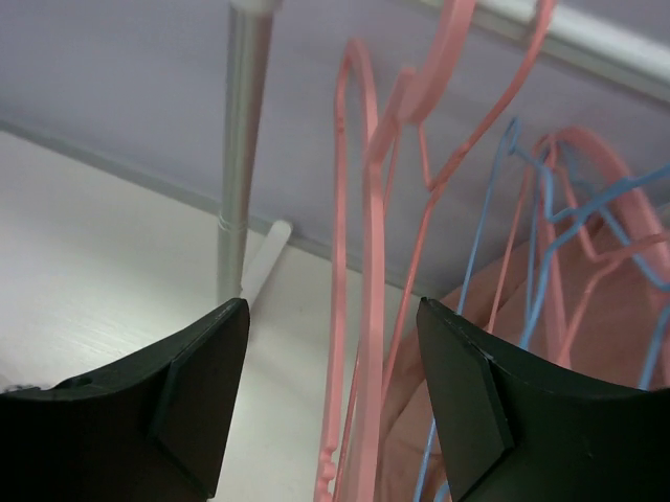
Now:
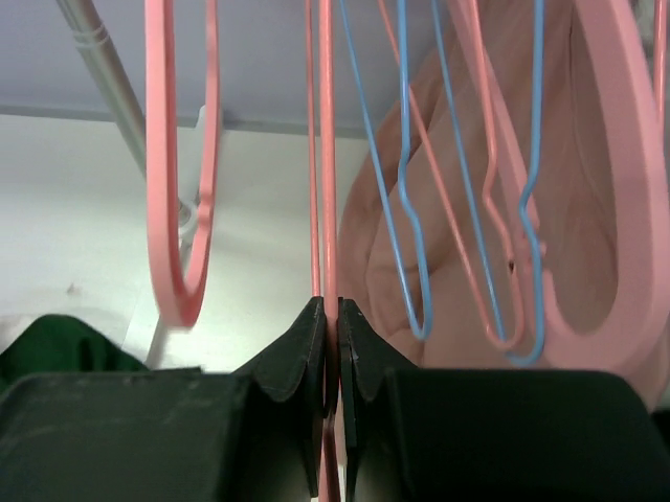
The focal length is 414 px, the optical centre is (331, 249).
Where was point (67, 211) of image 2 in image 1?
[126, 285]
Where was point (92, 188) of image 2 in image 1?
[154, 268]
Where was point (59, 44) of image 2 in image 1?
[172, 134]
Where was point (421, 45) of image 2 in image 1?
[492, 241]
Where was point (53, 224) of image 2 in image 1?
[110, 295]
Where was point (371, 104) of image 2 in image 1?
[428, 264]
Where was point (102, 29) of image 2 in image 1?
[245, 221]
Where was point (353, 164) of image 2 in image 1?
[397, 315]
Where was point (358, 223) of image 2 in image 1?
[390, 384]
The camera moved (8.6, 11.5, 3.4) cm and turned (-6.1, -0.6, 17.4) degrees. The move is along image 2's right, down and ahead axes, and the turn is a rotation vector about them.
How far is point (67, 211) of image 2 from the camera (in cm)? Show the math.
Match in image 1: (126, 285)
Lens distortion: small
Without the rotation = (126, 285) rotated by (6.1, 0.6, -17.4) degrees = (147, 299)
Parallax in y = 299 - 211 = 88 px
Pixels from centre = 299 - 249 = 50 px
Depth = (focal length * move down - pixels from centre * move ahead) / parallax = (414 * 11.5 - 50 * 3.4) / 88 = (4761 - 170) / 88 = 4591 / 88 = 52.2 cm
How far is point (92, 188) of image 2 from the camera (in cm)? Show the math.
Match in image 1: (154, 268)
Lens distortion: small
Without the rotation = (154, 268) rotated by (6.1, 0.6, -17.4) degrees = (167, 276)
Parallax in y = 276 - 188 = 88 px
Pixels from centre = 276 - 249 = 27 px
Depth = (focal length * move down - pixels from centre * move ahead) / parallax = (414 * 11.5 - 27 * 3.4) / 88 = (4761 - 91.8) / 88 = 4669.2 / 88 = 53.1 cm
